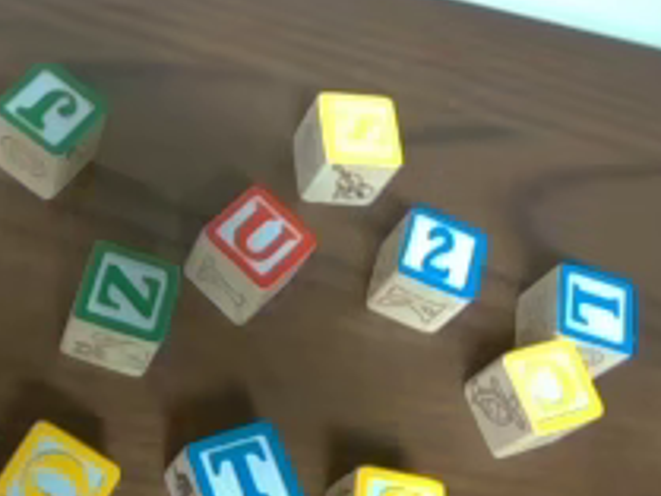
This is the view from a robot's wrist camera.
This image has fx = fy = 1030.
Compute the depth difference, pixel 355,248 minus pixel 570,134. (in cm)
-6.7 centimeters

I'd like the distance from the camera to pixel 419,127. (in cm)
43.9 centimeters

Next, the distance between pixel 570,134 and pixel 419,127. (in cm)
7.1 centimeters

